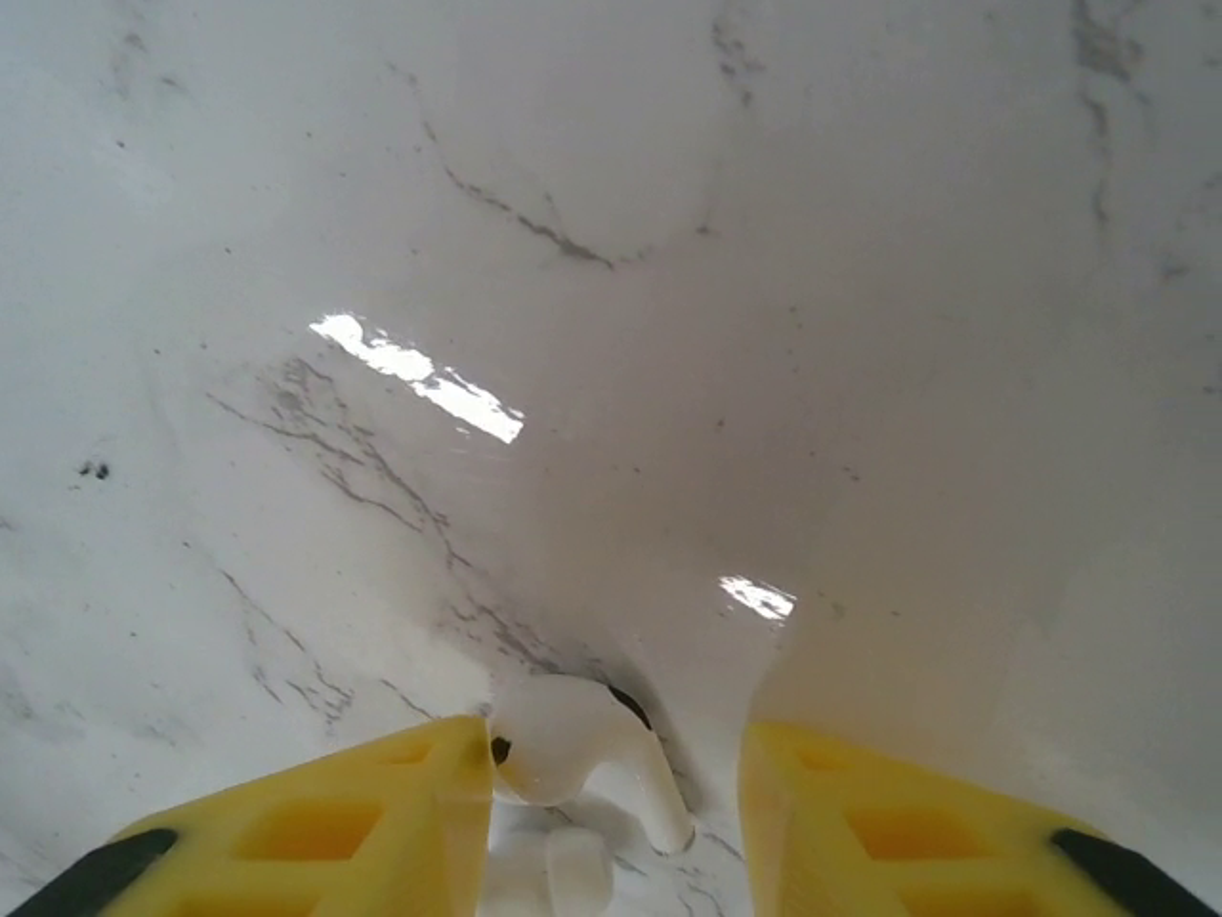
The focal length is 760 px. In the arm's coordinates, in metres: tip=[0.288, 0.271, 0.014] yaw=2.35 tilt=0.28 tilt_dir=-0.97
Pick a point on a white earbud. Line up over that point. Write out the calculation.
White earbud: pixel (558, 726)
Going straight down, the gripper lands at: (614, 750)
Error right in the image ≈ -0.007 m
Error up in the image ≈ 0.004 m
Image right, in the arm's axes = (cos(yaw), sin(yaw)) = (cos(2.35), sin(2.35)) = (-0.703, 0.711)
Image up, in the arm's axes = (-sin(yaw), cos(yaw)) = (-0.711, -0.703)
Move = error right × image right + error up × image up = -0.007 × (-0.703, 0.711) + 0.004 × (-0.711, -0.703) = (0.002, -0.008) m
Goal = tip + move = (0.288, 0.271) + (0.002, -0.008) = (0.290, 0.263) m
Distance to move = √(0.002² + (-0.008)²) = 0.008 m
Lined up already (within 0.02 m)? 0.008 < 0.02, so yes
